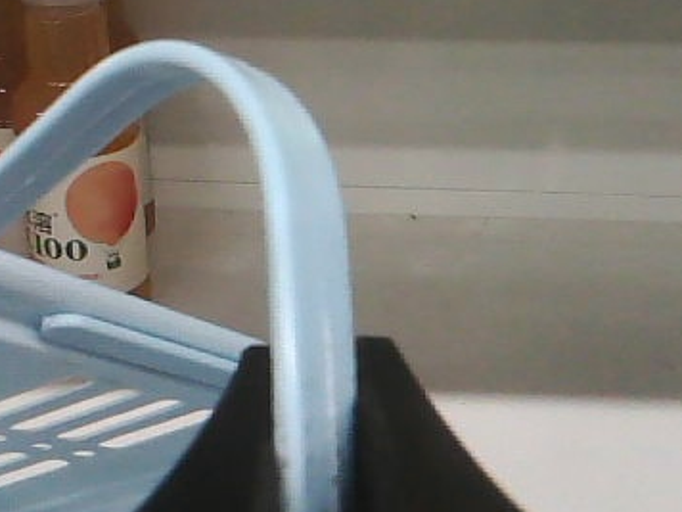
What distance is pixel (43, 451) from the camera at? In inches, please.
About 9.4 inches.

How far does the camera sit from pixel (568, 96)? In inches, please.
About 25.0 inches.

I'd like the distance from the camera to pixel (228, 457). In inches, please.
About 3.8 inches.

